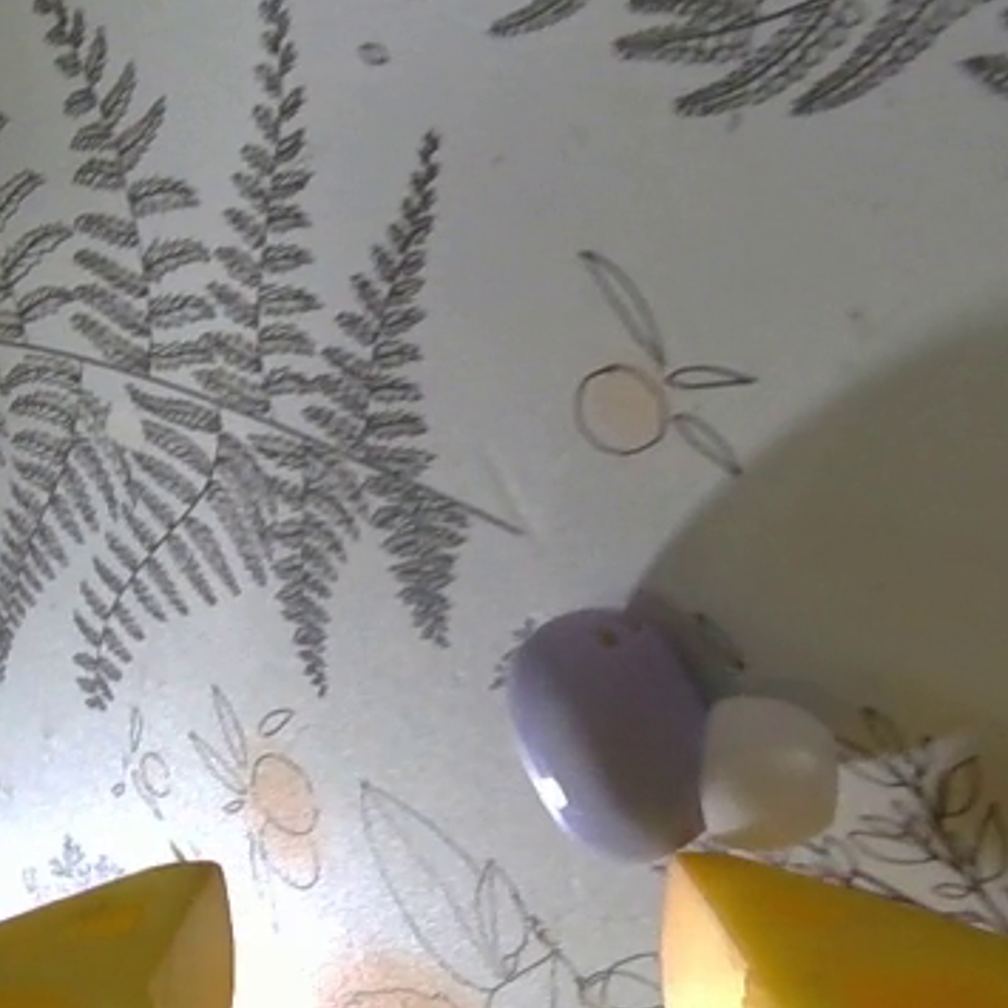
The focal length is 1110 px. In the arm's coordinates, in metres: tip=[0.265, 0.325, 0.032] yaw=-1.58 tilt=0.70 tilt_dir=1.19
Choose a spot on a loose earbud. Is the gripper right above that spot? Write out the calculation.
Loose earbud: pixel (611, 725)
Spot straight below the gripper: (569, 819)
Error right in the image ≈ 0.008 m
Error up in the image ≈ 0.015 m
Image right, in the arm's axes = (cos(yaw), sin(yaw)) = (cos(-1.58), sin(-1.58)) = (-0.009, -1.000)
Image up, in the arm's axes = (-sin(yaw), cos(yaw)) = (1.000, -0.009)
Move = error right * image right + error up * image up = 0.008 * (-0.009, -1.000) + 0.015 * (1.000, -0.009) = (0.015, -0.008) m
New position = tip + move = (0.265, 0.325) + (0.015, -0.008) = (0.280, 0.317) m
Length of the move = sqrt(0.015^2 + (-0.008)^2) = 0.017 m
Lined up (within 0.02 m)? 0.017 < 0.02, so yes
